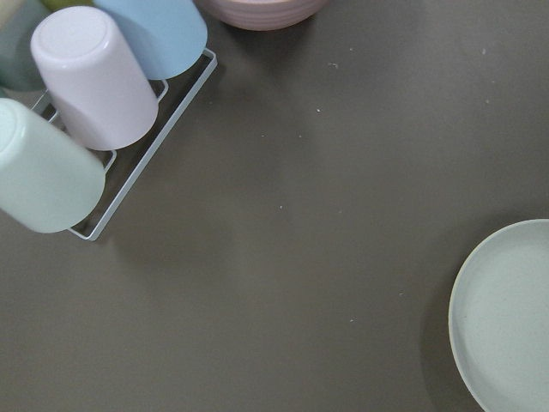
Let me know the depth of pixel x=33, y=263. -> 38.9 centimeters
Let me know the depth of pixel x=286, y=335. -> 37.7 centimeters
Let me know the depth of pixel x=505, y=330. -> 37.7 centimeters
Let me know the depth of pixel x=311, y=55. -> 43.5 centimeters
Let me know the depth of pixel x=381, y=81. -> 43.0 centimeters
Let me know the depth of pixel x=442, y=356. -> 37.6 centimeters
